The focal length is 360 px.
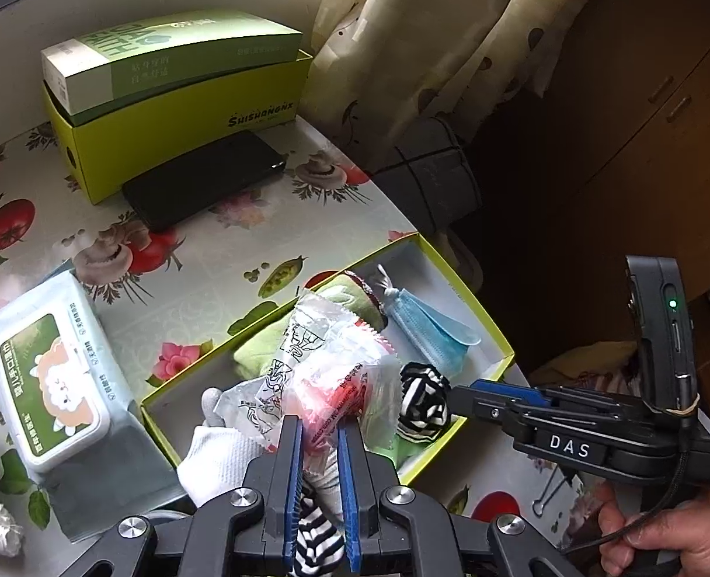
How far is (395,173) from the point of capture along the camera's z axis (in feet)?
2.195

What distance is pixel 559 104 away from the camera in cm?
70.0

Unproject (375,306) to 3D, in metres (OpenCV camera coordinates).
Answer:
(0.016, 0.014, 0.269)

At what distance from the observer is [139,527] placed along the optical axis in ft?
0.180

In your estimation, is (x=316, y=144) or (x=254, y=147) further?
(x=316, y=144)

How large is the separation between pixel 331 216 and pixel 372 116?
229mm

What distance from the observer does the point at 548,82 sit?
27.10 inches

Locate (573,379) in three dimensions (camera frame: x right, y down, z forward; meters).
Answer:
(0.612, 0.225, 0.836)

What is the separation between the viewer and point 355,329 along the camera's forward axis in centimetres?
13.8

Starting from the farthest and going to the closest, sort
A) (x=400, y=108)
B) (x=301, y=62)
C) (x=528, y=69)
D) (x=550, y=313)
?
(x=550, y=313) > (x=528, y=69) > (x=400, y=108) > (x=301, y=62)

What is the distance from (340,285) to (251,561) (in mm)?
219

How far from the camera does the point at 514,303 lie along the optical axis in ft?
3.395

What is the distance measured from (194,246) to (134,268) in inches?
2.26

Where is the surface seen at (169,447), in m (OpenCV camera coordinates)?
(-0.115, 0.098, 0.187)

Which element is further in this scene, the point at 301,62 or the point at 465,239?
the point at 465,239

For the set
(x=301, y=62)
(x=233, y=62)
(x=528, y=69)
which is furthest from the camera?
(x=528, y=69)

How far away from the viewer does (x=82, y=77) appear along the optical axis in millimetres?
177

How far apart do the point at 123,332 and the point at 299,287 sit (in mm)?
154

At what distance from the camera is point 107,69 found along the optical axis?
18.9 centimetres

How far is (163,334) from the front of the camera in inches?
9.77

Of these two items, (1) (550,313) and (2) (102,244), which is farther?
(1) (550,313)

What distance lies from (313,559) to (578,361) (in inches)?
38.03

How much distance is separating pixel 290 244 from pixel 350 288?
93 mm
